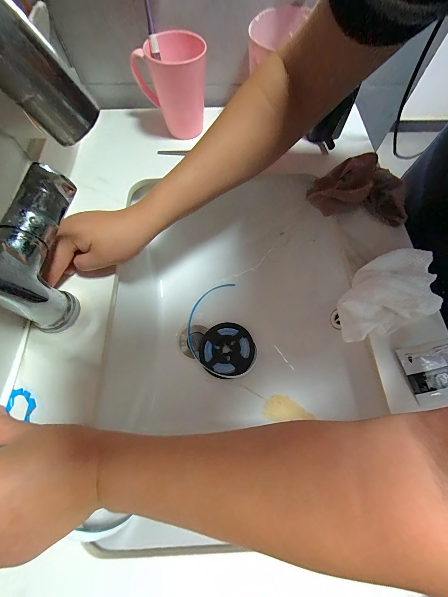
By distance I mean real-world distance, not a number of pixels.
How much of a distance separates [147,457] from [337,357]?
11.51 inches

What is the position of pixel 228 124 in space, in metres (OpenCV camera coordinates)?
(0.005, -0.204, 0.291)

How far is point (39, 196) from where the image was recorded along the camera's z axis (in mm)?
238

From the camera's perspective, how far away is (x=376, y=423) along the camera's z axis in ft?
0.575

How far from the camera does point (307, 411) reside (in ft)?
1.143

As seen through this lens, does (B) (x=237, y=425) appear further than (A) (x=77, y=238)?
Yes

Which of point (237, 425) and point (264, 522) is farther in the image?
point (237, 425)

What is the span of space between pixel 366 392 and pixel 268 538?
0.238 meters

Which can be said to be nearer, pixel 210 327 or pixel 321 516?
pixel 321 516

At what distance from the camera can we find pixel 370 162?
1.102 ft

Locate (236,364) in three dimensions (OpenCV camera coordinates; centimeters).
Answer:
(2.0, 10.9, 41.0)

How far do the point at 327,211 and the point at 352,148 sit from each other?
17.4 cm

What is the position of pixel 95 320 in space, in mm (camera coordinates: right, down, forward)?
(-153, 26, 295)

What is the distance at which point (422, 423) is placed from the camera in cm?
16.1

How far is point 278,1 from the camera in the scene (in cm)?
35.2

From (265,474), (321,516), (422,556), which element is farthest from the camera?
(265,474)

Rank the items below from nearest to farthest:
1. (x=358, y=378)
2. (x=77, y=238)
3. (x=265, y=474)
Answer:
(x=265, y=474) < (x=77, y=238) < (x=358, y=378)

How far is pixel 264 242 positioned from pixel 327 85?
0.228 m

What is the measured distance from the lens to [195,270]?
0.455 meters

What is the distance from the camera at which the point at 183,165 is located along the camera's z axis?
30.4 cm

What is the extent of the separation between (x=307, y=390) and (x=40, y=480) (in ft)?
1.041

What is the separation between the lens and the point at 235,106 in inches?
11.34

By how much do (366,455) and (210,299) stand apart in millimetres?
344
